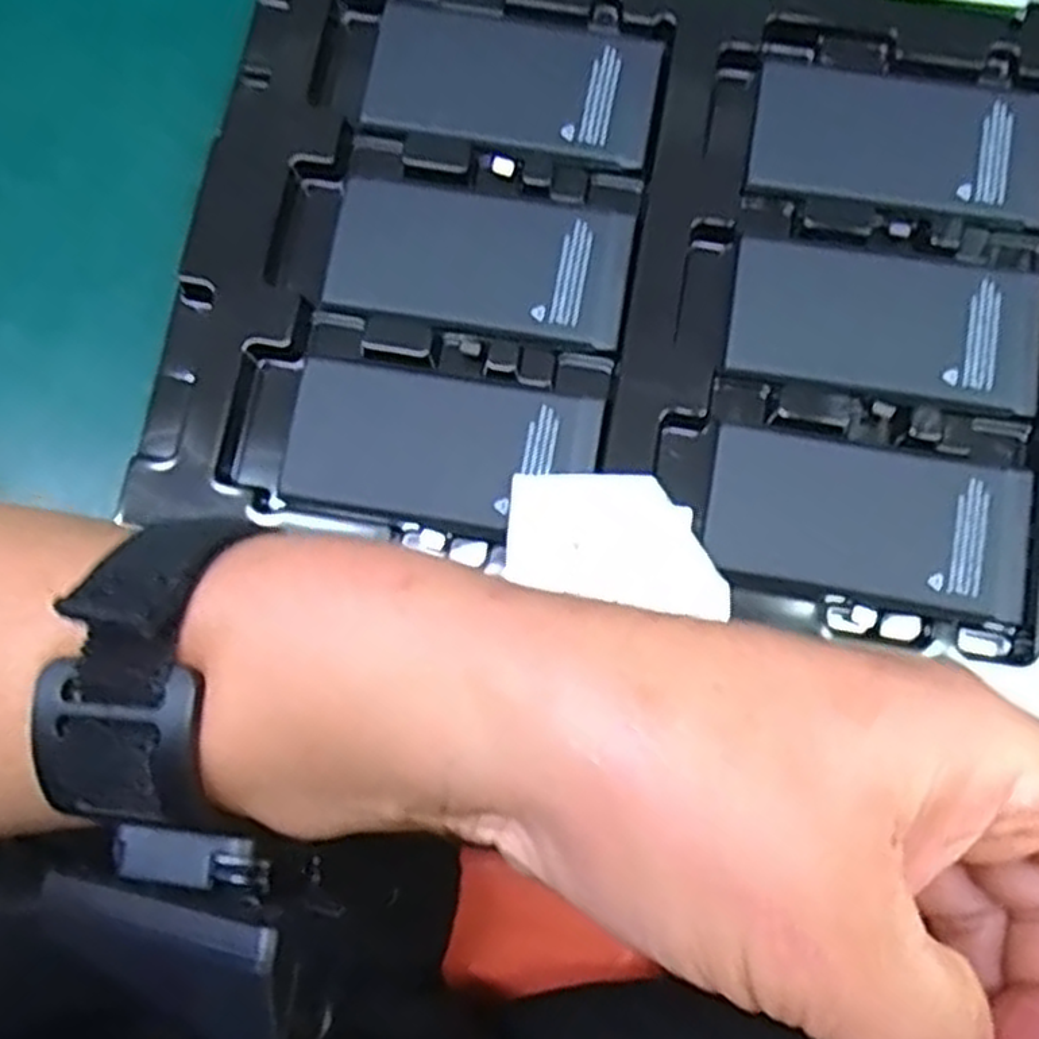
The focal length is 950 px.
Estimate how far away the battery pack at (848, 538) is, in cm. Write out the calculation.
Endpoints: (707, 502), (1029, 553)
Real span ~ 9.1 cm
Apparent span = sqrt((1029 - 707)**2 + (553 - 502)**2) = 326 px
Depth = focal length * real span / apparent span = 950 * 9.1 / 326 = 26.5 cm
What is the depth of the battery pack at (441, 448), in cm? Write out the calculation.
Endpoints: (290, 421), (594, 467)
Real span ~ 8.8 cm
Apparent span = sqrt((594 - 290)**2 + (467 - 421)**2) = 307 px
Depth = focal length * real span / apparent span = 950 * 8.8 / 307 = 27.2 cm
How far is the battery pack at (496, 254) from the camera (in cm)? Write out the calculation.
Endpoints: (332, 238), (625, 286)
Real span ~ 8.8 cm
Apparent span = sqrt((625 - 332)**2 + (286 - 238)**2) = 297 px
Depth = focal length * real span / apparent span = 950 * 8.8 / 297 = 28.1 cm
